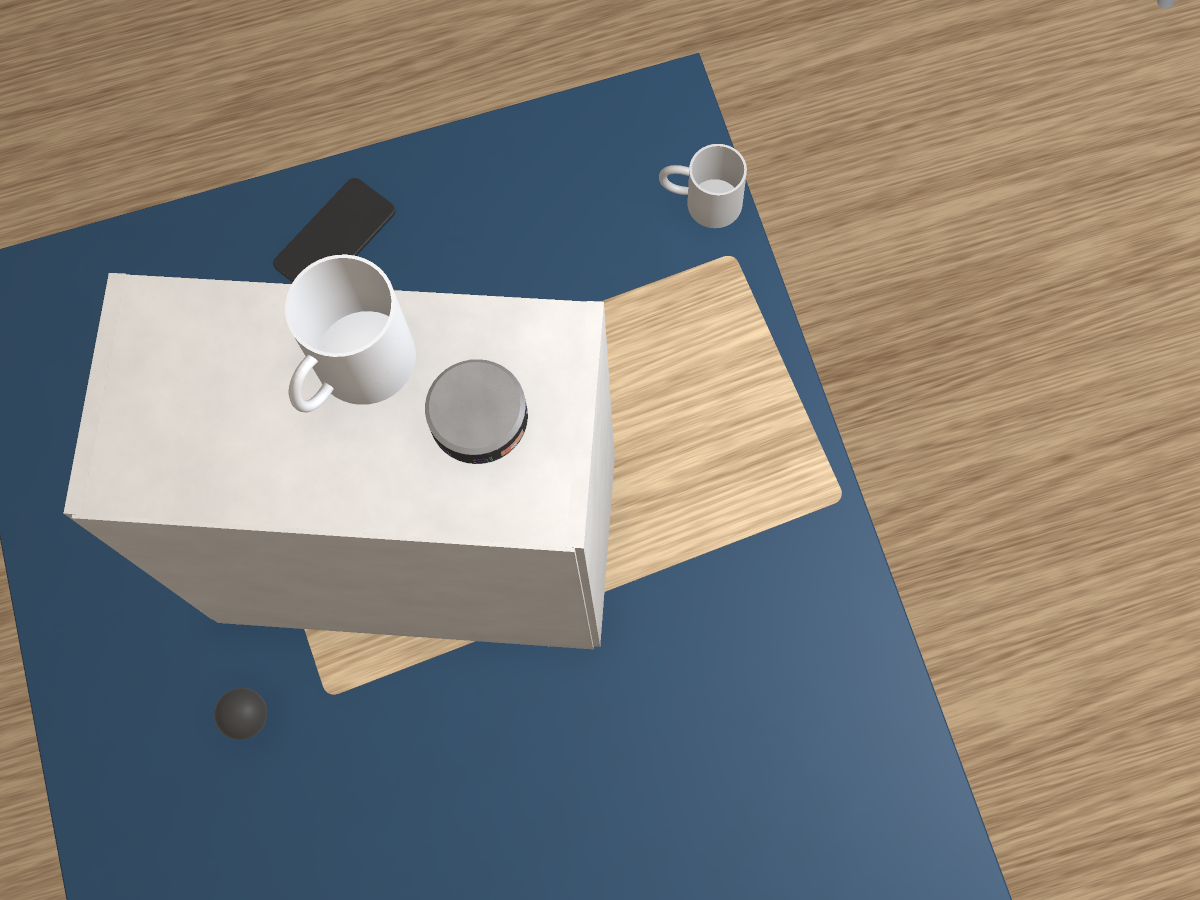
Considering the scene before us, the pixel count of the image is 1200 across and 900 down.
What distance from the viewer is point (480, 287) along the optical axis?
1849 mm

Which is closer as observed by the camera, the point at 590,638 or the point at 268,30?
the point at 590,638

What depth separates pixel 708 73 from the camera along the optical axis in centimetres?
265.7

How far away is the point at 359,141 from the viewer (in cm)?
263.7

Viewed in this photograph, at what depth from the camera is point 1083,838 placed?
7.379 feet

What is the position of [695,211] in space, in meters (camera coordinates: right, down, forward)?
(0.116, -0.290, 1.845)

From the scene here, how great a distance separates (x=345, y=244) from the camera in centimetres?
186.3

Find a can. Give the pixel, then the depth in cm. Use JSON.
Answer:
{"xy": [476, 411], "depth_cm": 127.3}

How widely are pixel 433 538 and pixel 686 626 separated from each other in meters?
0.51

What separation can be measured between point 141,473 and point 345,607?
340 mm

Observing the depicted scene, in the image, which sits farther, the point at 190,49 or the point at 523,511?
the point at 190,49

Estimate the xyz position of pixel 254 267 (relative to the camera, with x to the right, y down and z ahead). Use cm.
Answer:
(-42.5, -22.4, 186.7)

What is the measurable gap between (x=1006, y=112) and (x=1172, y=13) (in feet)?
1.18

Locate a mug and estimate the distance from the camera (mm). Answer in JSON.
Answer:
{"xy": [713, 178], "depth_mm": 1877}

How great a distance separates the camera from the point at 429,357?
1.33 metres

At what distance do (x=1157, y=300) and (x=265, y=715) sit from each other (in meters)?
1.62

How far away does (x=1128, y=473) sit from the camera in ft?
7.93

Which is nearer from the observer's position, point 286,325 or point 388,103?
point 286,325

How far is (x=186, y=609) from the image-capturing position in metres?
1.74
